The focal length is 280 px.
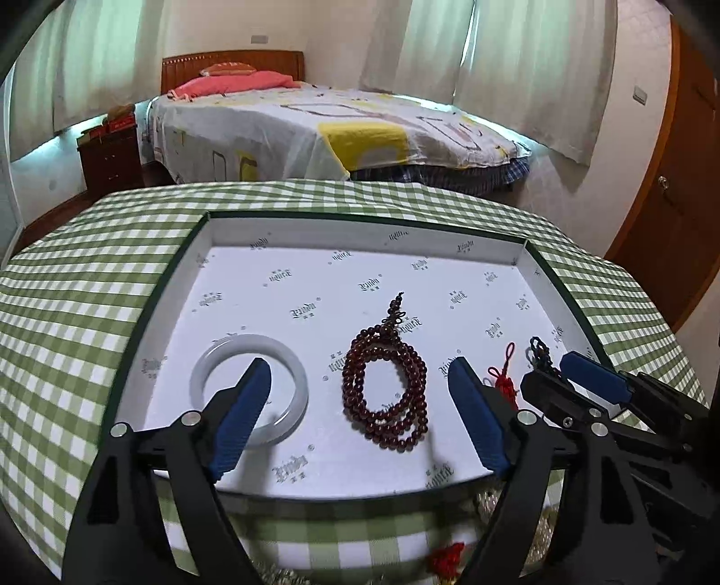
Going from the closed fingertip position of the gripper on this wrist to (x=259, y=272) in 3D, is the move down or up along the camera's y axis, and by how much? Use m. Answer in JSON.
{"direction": "up", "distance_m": 0.050}

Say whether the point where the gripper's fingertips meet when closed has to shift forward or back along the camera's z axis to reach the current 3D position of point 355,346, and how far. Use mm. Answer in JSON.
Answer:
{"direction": "forward", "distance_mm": 38}

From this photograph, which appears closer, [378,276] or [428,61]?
[378,276]

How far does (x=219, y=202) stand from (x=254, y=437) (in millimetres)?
280

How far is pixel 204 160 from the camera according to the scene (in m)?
0.693

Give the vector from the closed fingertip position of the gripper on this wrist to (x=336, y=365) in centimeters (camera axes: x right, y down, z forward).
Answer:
(-1.5, 1.1, 3.5)

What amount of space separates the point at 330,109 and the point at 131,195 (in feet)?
1.640

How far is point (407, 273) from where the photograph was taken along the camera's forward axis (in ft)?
0.792

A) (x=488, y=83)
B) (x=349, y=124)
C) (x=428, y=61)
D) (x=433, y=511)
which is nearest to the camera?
(x=433, y=511)

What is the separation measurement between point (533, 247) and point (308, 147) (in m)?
0.360

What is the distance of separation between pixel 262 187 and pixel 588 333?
40.8cm

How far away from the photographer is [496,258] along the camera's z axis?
0.276 meters

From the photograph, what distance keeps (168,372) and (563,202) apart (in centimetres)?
179.7

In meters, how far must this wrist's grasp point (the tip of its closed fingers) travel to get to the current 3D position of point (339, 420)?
0.039

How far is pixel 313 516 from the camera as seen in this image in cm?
9.9

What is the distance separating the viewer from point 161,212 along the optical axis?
26.5 centimetres

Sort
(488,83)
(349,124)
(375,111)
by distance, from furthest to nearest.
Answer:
(488,83), (375,111), (349,124)

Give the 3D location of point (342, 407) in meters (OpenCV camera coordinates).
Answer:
(-0.010, 0.065, 0.146)

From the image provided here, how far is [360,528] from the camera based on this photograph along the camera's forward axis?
0.098 m

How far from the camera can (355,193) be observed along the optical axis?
38.5 centimetres

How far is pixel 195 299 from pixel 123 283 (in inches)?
3.55

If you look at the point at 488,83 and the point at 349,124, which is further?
the point at 488,83

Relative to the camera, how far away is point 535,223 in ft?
1.513

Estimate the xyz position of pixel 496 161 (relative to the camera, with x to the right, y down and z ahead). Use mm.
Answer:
(557, -530, 957)

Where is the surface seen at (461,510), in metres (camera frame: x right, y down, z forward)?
(0.054, 0.118, 0.106)

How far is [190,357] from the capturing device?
0.489ft
